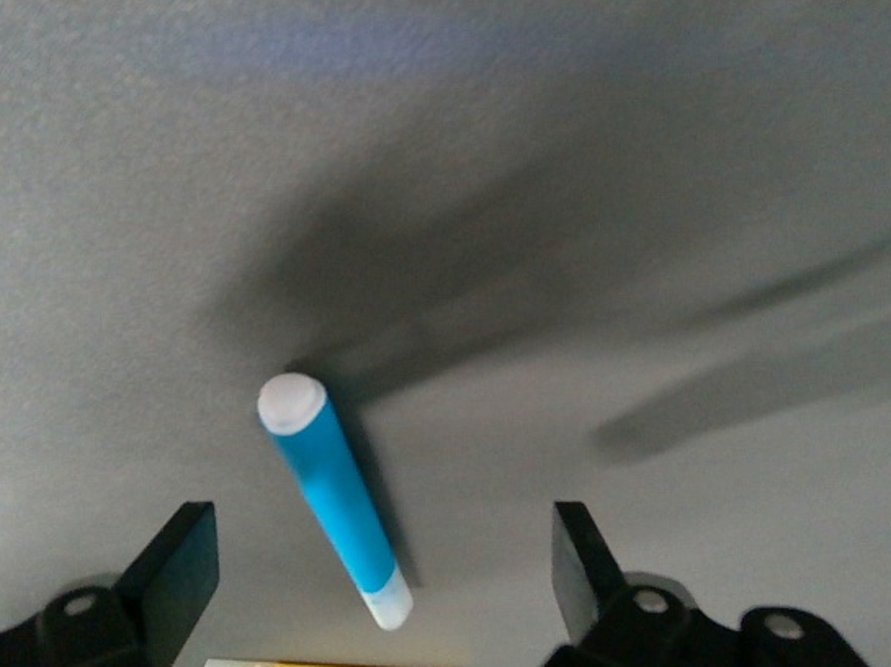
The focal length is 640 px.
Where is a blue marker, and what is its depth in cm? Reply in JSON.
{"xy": [295, 406], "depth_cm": 13.2}
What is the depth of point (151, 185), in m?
0.105
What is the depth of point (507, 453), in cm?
16.0
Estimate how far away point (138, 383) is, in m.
0.144
